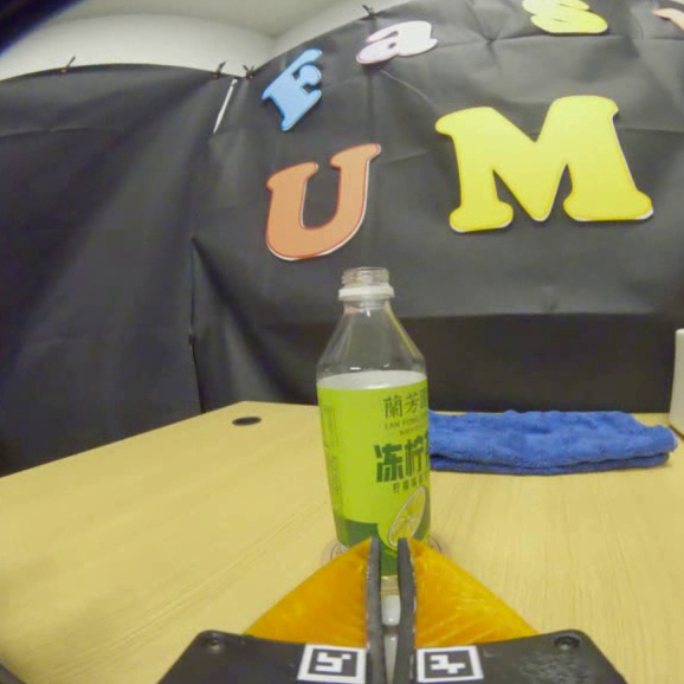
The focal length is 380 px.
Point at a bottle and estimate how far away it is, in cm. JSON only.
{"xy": [370, 369], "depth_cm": 17.9}
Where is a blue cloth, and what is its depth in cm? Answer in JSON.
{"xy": [549, 440], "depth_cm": 41.8}
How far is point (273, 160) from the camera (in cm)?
80.3
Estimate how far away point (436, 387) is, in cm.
65.7
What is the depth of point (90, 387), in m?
0.702
